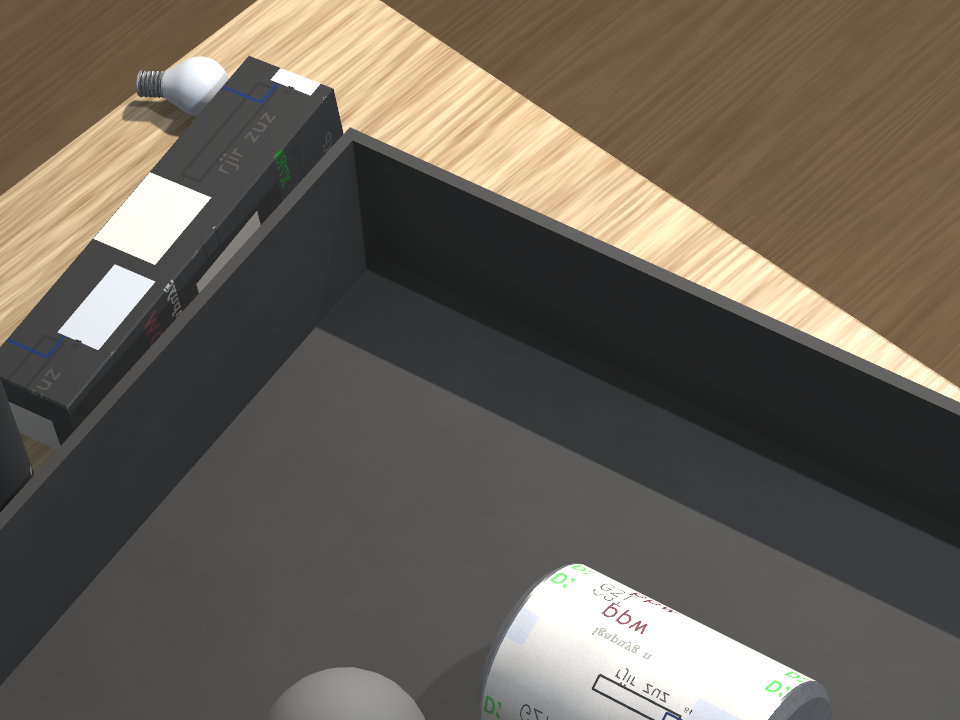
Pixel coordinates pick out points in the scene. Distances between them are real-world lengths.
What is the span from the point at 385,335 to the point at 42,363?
0.141 m

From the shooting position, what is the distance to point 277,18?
5.262 feet

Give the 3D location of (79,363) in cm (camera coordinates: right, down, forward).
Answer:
(-16.0, 0.1, 144.4)

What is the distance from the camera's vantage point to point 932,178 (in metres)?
2.340

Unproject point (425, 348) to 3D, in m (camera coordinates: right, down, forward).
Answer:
(-0.022, -0.005, 1.471)

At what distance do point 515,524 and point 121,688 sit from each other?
6.51 inches

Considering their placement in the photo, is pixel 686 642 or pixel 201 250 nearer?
pixel 686 642

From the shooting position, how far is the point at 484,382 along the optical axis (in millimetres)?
1456

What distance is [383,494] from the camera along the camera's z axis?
4.680ft

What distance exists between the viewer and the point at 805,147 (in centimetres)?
237.1

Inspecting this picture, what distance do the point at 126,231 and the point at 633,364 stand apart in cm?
21.8

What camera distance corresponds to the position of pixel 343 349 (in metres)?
1.476

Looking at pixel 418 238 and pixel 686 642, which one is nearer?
pixel 686 642

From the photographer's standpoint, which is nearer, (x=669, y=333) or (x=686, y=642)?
(x=686, y=642)

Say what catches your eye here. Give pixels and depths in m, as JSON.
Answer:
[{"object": "bulb", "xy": [184, 83], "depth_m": 1.554}]

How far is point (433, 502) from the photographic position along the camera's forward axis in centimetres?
142.1

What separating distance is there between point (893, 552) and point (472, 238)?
213 millimetres

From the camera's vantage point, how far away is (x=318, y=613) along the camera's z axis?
1.394m
